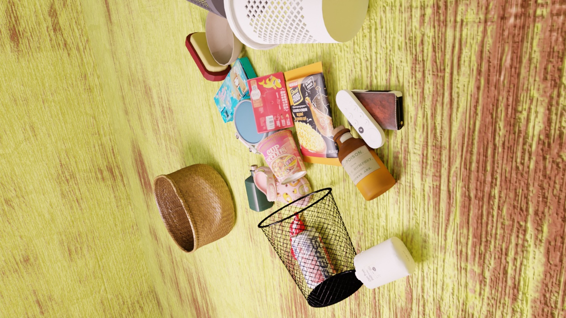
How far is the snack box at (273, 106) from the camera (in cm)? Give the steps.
Opposite edges: (265, 75), (276, 130)
Actual size ≈ 13.3 cm
Size in pixels = √((276 - 265)² + (130 - 75)²) = 56 px
Focal length ≈ 410 px
Distance = focal length × actual size / size in pixels = 410 × 13.3 / 56 = 97.4 cm
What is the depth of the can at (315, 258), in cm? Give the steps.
Opposite edges: (300, 232), (322, 282)
Actual size ≈ 13.7 cm
Size in pixels = √((322 - 300)² + (282 - 232)²) = 55 px
Distance = focal length × actual size / size in pixels = 410 × 13.7 / 55 = 102.1 cm
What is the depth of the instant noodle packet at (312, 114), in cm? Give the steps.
Opposite edges: (302, 66), (321, 163)
Actual size ≈ 22.1 cm
Size in pixels = √((321 - 302)² + (163 - 66)²) = 99 px
Distance = focal length × actual size / size in pixels = 410 × 22.1 / 99 = 91.5 cm
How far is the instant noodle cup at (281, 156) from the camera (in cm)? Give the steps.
Opposite edges: (272, 134), (291, 182)
Actual size ≈ 12.5 cm
Size in pixels = √((291 - 272)² + (182 - 134)²) = 52 px
Distance = focal length × actual size / size in pixels = 410 × 12.5 / 52 = 98.6 cm
